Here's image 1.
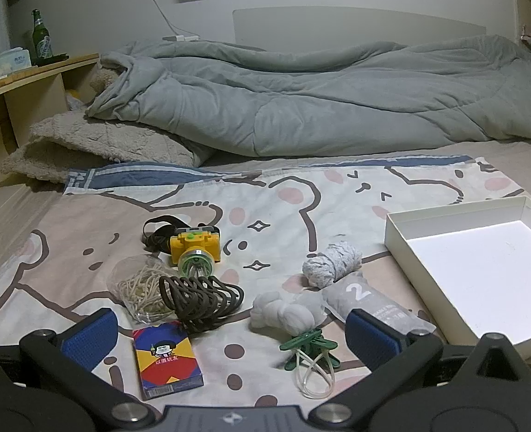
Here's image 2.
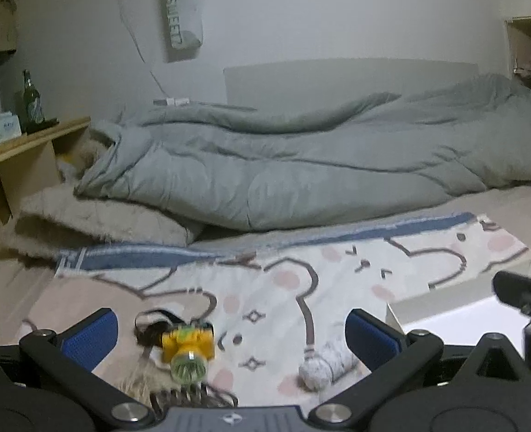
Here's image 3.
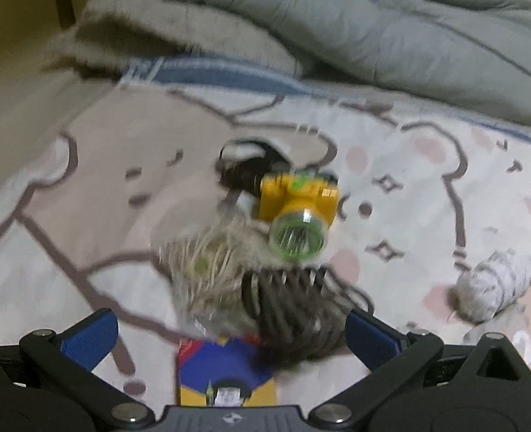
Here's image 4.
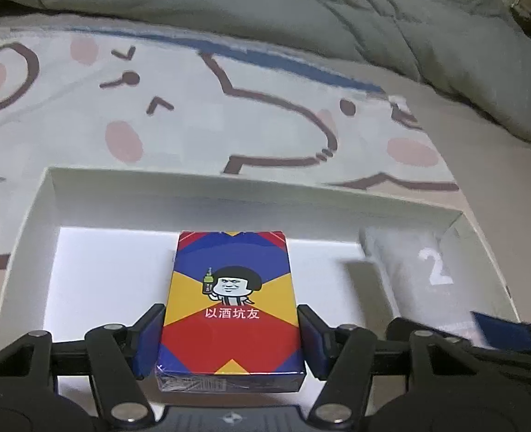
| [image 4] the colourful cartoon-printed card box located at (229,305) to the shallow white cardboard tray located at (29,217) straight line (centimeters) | 10.3 |
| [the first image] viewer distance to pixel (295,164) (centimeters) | 83.2 |
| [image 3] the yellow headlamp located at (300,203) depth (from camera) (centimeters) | 30.2 |
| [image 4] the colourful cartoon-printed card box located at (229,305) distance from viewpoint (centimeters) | 13.9 |
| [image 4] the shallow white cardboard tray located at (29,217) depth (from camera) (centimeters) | 13.6 |
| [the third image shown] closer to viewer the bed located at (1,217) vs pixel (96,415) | pixel (96,415) |
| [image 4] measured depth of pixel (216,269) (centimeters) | 15.4 |
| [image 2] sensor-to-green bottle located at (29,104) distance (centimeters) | 104.5 |
